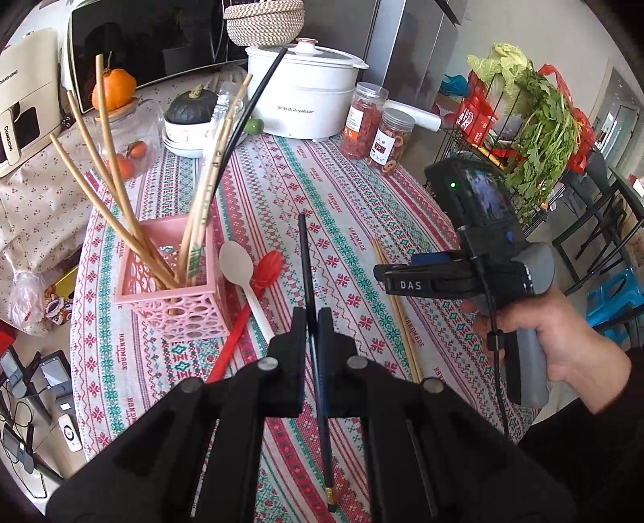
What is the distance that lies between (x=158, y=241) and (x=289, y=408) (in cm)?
18.4

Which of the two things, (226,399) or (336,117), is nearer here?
(226,399)

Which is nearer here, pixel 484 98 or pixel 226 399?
pixel 226 399

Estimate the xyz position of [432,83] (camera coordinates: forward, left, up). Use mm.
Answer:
(847, -563, 790)

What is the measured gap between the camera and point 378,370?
7.5cm

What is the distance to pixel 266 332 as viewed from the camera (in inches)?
8.78

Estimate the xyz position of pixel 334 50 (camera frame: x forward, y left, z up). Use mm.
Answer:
(414, -52, 451)

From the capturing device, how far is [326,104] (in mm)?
391

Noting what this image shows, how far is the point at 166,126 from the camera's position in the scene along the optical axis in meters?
0.330

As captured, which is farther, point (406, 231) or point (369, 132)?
point (369, 132)

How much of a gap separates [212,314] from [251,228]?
0.499ft

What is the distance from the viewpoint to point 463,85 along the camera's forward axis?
1.681 metres

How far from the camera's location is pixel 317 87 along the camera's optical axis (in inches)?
14.03

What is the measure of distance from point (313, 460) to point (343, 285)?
0.192m

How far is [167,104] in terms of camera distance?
1.478ft

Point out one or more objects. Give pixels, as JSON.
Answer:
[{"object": "pink perforated plastic basket", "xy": [177, 298]}, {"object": "slim black chopstick", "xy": [306, 258]}]

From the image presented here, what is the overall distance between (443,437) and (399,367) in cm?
20.3

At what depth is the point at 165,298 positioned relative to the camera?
138 millimetres
